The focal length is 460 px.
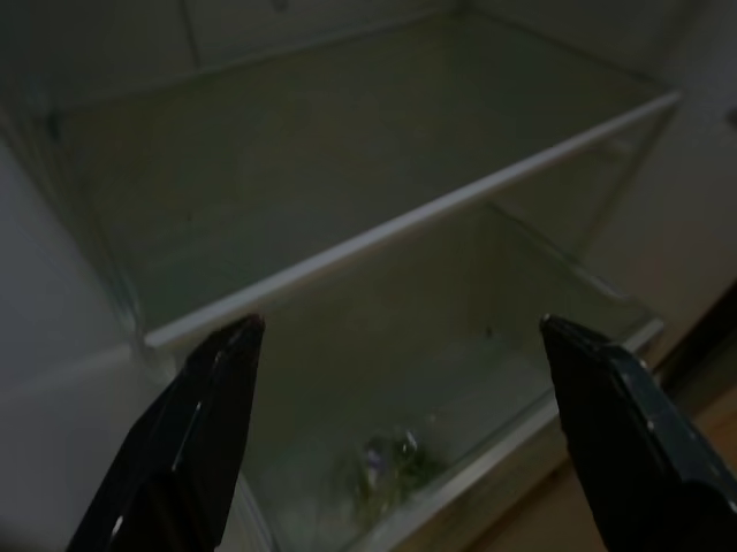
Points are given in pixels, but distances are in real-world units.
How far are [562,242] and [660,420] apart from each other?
0.501m

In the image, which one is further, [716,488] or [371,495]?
[371,495]

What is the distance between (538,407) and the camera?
16.94 inches

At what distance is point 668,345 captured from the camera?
0.482m

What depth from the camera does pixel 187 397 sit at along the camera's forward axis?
0.075 meters

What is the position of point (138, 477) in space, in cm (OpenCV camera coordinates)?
(-3.2, 2.8, 6.3)

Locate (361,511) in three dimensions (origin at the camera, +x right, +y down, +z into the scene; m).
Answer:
(-0.008, 0.250, 0.486)

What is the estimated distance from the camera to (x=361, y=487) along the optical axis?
499mm

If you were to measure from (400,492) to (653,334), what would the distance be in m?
0.315

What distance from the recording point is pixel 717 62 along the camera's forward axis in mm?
340

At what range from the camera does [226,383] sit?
3.22 inches

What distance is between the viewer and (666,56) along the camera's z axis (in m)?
0.364

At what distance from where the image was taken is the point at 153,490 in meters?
0.064

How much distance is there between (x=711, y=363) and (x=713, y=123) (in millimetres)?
234

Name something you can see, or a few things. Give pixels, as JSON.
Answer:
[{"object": "clear bottom drawer", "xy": [484, 380]}]

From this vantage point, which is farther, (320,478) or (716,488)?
(320,478)

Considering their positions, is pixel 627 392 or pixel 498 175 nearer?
pixel 627 392

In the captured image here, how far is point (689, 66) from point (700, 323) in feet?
0.799
